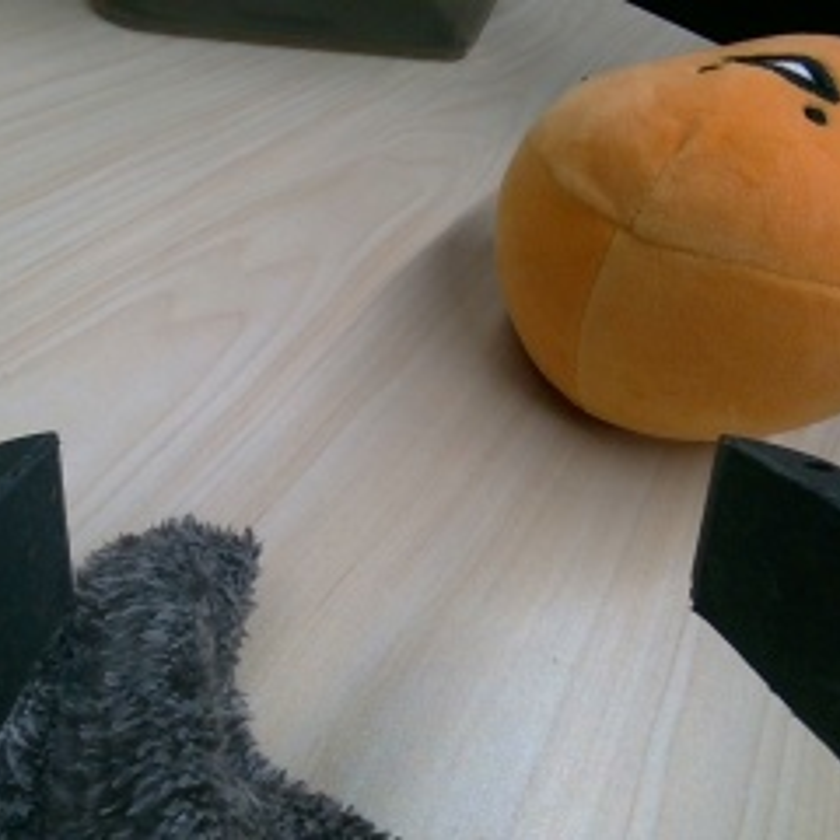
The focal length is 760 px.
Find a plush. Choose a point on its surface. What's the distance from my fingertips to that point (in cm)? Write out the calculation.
Where the fingertips would meet: pixel (379, 470), depth ≈ 11.4 cm
Plush: pixel (754, 215), depth ≈ 16.4 cm
Forward = object depth - fingertip depth = 16.4 - 11.4 = 5.0 cm
Right of the fingertips ≈ 8.6 cm
Down from the fingertips ≈ -5.2 cm
Distance = √(forward² + right² + down²) = √(5.0² + 8.6² + (-5.2)²) = 11.2 cm
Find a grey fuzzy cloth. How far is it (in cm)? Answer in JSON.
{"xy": [127, 761], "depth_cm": 10.9}
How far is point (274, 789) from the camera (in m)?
0.13
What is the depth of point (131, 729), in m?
0.11
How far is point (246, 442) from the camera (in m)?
0.20
